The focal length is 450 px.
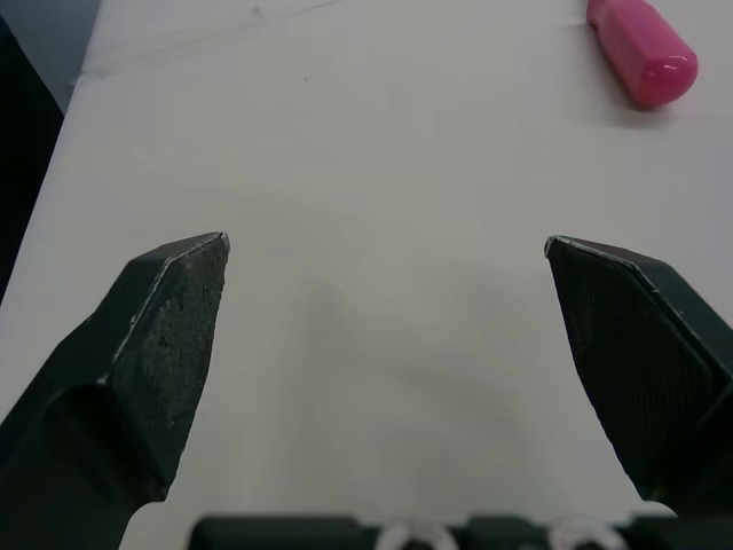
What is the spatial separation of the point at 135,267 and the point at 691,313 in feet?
0.267

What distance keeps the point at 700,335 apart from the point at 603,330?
0.019 m

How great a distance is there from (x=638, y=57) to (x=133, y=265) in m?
0.204

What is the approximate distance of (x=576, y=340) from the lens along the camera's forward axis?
0.281 feet

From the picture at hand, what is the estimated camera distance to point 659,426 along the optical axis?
0.064 m

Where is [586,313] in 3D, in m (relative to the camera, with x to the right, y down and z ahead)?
(0.041, 0.007, 0.082)

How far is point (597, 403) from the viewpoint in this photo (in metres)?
0.078

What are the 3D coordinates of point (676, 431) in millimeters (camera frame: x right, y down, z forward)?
(43, 21, 61)

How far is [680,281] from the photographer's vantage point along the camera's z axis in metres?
0.066

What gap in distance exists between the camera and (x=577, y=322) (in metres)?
0.085

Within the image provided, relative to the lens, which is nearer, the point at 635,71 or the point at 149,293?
the point at 149,293

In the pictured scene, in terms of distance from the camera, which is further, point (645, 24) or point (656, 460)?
point (645, 24)

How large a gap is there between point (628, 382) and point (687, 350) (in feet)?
0.042

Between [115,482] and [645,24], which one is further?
[645,24]

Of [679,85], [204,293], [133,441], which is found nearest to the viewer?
[133,441]

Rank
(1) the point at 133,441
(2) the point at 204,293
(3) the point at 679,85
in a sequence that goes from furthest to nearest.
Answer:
(3) the point at 679,85
(2) the point at 204,293
(1) the point at 133,441

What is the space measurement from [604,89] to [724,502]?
0.188 meters

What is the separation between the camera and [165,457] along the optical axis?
0.215 ft

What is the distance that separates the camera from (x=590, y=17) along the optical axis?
8.96 inches

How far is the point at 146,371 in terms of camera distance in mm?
60

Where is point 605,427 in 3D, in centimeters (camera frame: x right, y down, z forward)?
(4.1, 2.6, 7.6)

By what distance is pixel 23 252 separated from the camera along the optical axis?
0.192 meters
